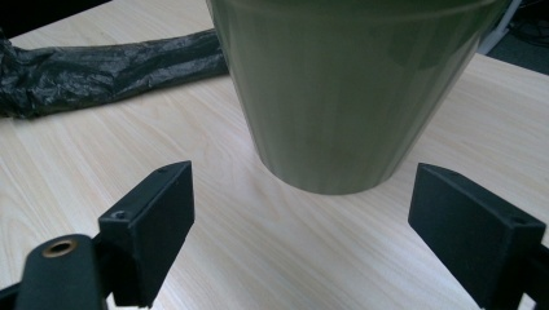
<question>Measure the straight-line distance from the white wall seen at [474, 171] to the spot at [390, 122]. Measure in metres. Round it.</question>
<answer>Not in the image.</answer>
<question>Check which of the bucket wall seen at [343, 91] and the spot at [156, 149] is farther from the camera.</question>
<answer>The spot at [156, 149].</answer>
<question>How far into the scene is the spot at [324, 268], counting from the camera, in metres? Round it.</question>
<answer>0.22 m.</answer>
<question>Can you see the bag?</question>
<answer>Yes.</answer>
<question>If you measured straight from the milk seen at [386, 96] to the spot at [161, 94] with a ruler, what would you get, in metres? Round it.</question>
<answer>Not found.</answer>
